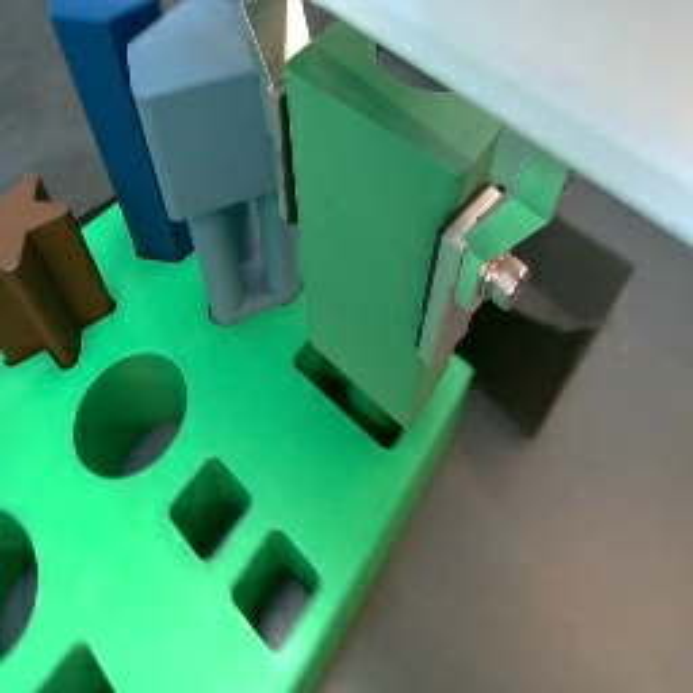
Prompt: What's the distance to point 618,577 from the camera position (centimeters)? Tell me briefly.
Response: The camera is separated from point 618,577 by 21.2 cm.

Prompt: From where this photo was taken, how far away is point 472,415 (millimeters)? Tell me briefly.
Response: From the lens, point 472,415 is about 258 mm away.

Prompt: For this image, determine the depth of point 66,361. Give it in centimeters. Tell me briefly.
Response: The distance between the lens and point 66,361 is 21.0 cm.

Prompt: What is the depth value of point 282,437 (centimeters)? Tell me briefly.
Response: From the lens, point 282,437 is about 19.5 cm away.

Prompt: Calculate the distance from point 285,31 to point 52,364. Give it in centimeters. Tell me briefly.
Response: Measured point to point, point 285,31 and point 52,364 are 17.3 cm apart.

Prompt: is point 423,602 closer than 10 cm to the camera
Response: no

